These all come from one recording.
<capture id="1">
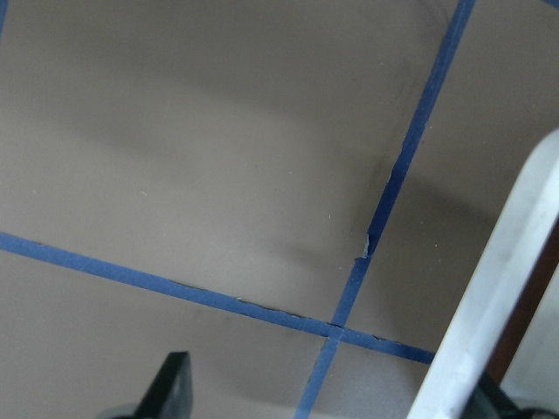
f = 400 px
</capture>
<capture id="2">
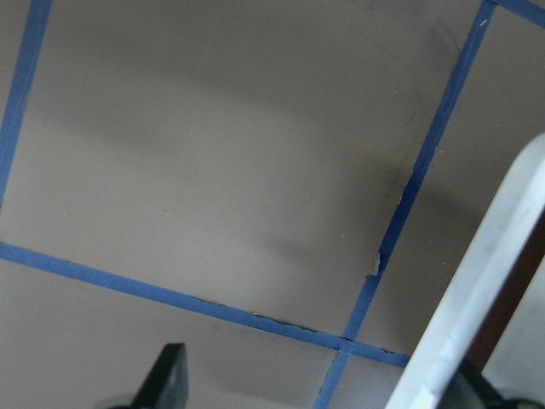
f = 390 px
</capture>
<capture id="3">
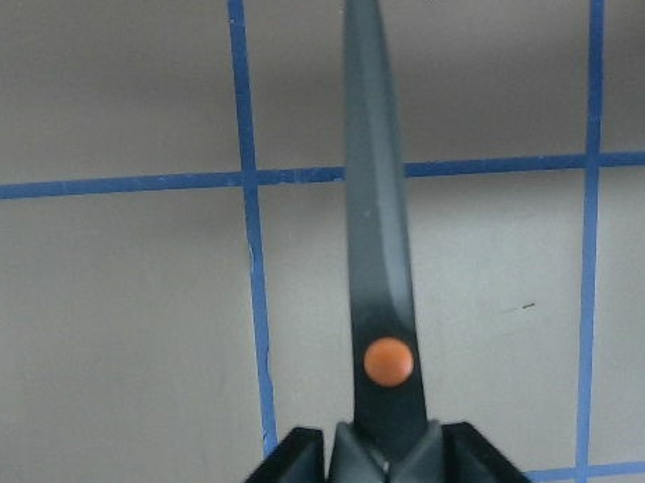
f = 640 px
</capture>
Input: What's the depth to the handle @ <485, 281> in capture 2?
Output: 0.113 m
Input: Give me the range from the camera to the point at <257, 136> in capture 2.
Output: 0.239 m
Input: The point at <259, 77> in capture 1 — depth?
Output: 0.231 m
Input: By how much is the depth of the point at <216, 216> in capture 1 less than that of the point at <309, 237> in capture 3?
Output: 0.203 m
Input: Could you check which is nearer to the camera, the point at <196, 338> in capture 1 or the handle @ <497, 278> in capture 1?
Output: the handle @ <497, 278> in capture 1
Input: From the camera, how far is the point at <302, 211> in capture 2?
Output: 0.252 m
